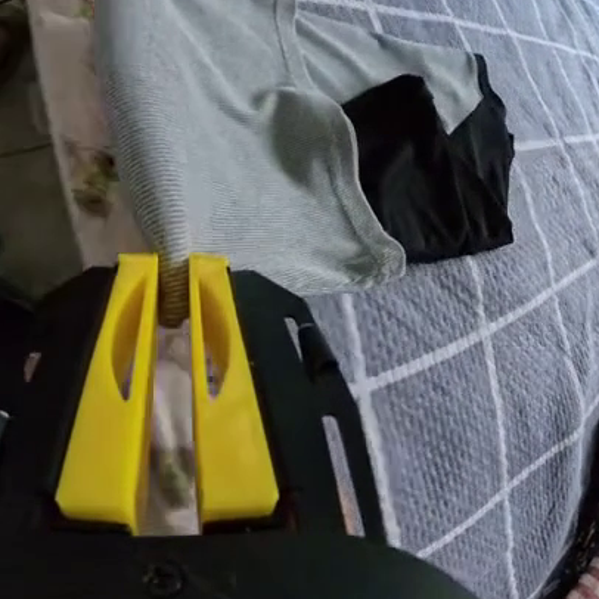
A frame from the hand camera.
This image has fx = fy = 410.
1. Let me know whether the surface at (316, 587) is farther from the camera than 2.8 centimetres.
yes
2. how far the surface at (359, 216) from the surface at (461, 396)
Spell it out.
twenty-one centimetres
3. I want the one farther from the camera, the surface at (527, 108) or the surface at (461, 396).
the surface at (527, 108)
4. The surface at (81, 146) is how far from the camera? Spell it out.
twenty-seven centimetres
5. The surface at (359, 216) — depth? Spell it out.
thirty-three centimetres
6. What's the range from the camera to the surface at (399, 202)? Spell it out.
thirty-seven centimetres
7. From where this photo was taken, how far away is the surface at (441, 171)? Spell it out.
thirty-nine centimetres
